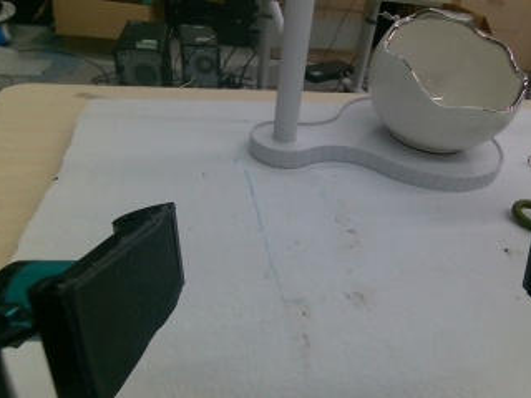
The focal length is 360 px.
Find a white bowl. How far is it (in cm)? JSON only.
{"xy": [447, 80], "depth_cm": 36.8}
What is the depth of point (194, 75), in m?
1.554
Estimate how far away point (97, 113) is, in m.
0.324
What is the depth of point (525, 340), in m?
0.200
